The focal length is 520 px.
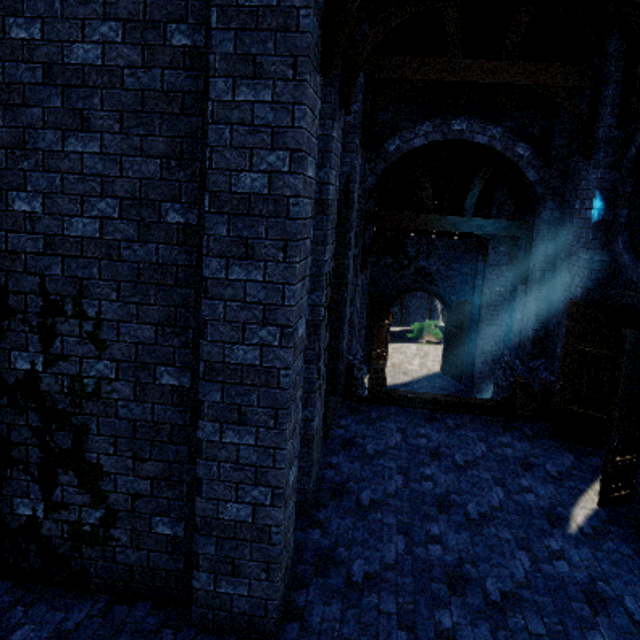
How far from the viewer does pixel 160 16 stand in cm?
435

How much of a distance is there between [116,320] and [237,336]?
1.30m

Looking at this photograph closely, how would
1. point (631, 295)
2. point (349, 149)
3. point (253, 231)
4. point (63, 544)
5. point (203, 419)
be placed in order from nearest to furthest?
point (253, 231) < point (203, 419) < point (63, 544) < point (631, 295) < point (349, 149)

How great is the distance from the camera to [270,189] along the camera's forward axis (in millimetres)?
4252

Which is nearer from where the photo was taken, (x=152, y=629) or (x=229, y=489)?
(x=229, y=489)

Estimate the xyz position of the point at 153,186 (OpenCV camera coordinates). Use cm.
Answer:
(-151, -124, 468)

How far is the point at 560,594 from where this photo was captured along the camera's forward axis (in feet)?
19.4

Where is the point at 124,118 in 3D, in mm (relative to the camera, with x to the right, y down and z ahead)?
(-1761, -1838, 4587)

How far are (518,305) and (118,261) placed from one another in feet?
39.0

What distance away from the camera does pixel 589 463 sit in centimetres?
894

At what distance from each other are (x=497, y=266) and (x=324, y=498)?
1355cm

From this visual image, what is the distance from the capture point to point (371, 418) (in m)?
10.3

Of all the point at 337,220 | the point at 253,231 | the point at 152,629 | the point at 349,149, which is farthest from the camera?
the point at 349,149

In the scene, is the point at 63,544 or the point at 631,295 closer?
the point at 63,544

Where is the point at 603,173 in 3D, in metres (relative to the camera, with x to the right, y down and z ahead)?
(5.17, -2.69, 9.00)

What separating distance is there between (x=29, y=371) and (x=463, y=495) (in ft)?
19.5

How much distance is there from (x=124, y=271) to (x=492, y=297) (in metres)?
16.2

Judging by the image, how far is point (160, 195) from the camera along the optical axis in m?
4.70

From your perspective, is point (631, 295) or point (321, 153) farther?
point (631, 295)

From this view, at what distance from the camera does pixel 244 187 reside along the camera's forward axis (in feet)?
14.0

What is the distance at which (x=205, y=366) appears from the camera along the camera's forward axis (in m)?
4.68

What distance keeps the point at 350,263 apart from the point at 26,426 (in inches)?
254

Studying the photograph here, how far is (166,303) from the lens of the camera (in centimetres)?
491
